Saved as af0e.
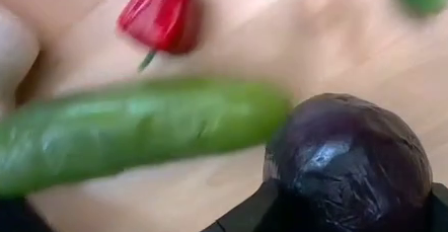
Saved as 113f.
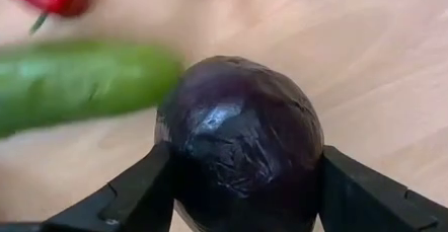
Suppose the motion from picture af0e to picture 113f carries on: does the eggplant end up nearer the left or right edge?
left

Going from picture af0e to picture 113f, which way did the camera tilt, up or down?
down

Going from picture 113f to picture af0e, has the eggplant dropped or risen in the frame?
dropped

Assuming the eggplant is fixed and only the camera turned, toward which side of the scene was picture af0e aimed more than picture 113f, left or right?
left

